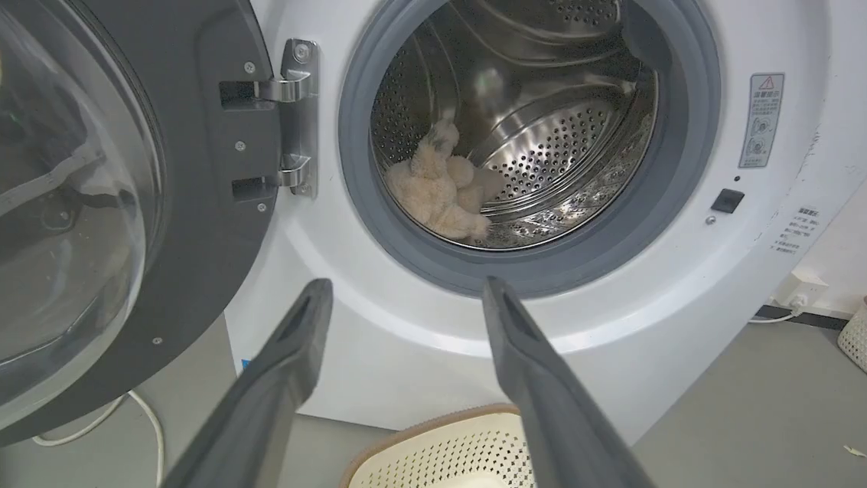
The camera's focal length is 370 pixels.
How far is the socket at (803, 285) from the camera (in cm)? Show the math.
Real size ~ 11.2 cm
Opposite edges: (786, 307), (813, 274)
Size in pixels = sqrt((813 - 786)**2 + (307 - 274)**2) = 43 px
Distance from the camera = focal length * real size / size in pixels = 370 * 11.2 / 43 = 96.4 cm
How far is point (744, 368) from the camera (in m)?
0.86
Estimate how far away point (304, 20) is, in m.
0.30
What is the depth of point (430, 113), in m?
0.69
